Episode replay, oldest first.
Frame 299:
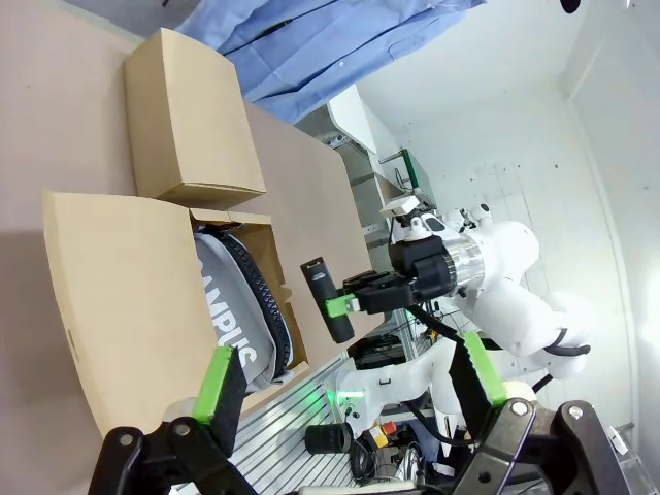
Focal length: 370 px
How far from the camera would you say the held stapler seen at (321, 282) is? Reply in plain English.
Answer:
472 millimetres.
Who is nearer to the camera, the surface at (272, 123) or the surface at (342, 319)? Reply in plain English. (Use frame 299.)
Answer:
Looks like the surface at (342, 319).
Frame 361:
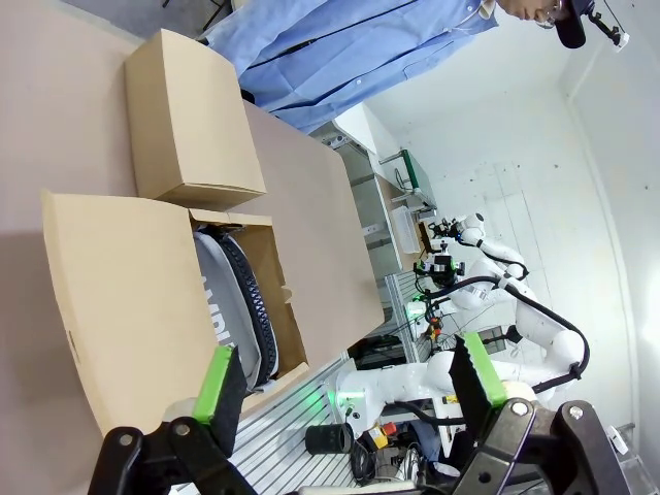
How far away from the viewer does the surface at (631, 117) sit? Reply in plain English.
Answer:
I'd estimate 2099 millimetres.
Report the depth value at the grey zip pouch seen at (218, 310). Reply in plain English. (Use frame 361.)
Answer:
That's 429 millimetres.
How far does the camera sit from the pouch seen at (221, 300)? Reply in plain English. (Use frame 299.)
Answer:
Its depth is about 433 millimetres.
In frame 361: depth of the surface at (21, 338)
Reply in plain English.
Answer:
260 millimetres.
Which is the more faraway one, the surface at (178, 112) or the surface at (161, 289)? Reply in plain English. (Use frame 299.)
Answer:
The surface at (178, 112) is more distant.
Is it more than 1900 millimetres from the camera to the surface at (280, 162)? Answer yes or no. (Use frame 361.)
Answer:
No.
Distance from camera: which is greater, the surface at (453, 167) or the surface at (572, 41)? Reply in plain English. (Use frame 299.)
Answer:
That would be the surface at (453, 167).
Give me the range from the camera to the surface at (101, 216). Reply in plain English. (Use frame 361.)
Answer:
Maybe 281 millimetres.
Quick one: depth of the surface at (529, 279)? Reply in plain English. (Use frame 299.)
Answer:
The depth is 3062 millimetres.
